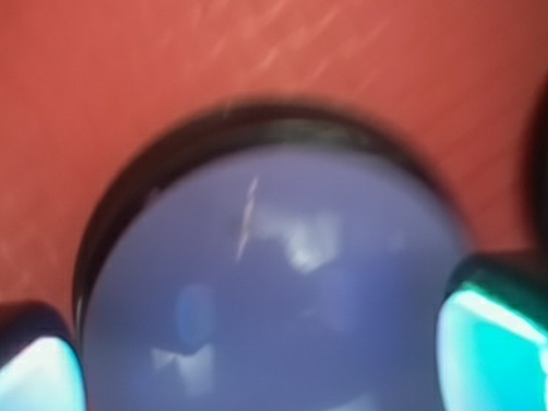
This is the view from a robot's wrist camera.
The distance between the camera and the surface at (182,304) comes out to eight centimetres.
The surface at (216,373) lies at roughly eight centimetres from the camera.
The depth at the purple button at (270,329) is eight centimetres.
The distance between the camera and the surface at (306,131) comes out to nine centimetres.
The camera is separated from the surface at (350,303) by eight centimetres.
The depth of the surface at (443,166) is eleven centimetres.
